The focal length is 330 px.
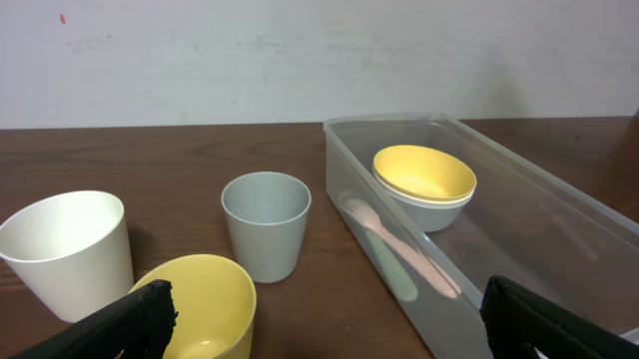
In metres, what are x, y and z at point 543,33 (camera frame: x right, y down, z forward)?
(0.434, -0.287, 0.627)

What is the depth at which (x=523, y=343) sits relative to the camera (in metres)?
0.08

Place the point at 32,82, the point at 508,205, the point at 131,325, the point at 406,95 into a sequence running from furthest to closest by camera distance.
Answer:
the point at 406,95 > the point at 32,82 > the point at 508,205 > the point at 131,325

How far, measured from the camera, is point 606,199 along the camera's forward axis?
0.48 meters

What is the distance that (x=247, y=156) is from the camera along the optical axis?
0.50 meters

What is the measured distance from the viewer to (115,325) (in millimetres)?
70

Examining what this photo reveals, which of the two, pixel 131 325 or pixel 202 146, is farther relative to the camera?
pixel 202 146

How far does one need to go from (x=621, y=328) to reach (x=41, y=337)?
18.83 inches

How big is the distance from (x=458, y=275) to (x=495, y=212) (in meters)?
0.22

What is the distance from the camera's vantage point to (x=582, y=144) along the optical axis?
659mm

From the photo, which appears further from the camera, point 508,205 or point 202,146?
point 202,146

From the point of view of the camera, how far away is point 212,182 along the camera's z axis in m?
0.44

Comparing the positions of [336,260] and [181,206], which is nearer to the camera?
[336,260]

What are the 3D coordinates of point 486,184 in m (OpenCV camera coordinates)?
(0.202, 0.006, 0.396)

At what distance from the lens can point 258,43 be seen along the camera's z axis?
1.723 ft

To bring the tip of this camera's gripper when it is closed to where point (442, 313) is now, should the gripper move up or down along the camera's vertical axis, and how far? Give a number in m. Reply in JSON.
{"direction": "down", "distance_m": 0.061}

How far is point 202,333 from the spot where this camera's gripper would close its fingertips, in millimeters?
198

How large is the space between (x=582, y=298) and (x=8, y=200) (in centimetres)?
62.1

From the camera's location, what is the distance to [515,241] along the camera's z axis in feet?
1.21

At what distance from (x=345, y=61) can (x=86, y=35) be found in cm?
40.0

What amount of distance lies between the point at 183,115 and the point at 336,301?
43.2 centimetres

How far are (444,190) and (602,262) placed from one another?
16.8 cm

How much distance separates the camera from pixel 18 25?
17.48 inches

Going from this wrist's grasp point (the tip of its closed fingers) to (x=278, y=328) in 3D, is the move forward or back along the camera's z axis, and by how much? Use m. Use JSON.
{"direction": "forward", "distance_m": 0.175}

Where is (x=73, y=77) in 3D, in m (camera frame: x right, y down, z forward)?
(-0.382, -0.158, 0.492)

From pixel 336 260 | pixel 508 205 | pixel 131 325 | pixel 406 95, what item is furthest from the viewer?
pixel 406 95

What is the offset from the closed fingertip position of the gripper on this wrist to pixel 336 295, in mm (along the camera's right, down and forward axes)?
(15, 74, 207)
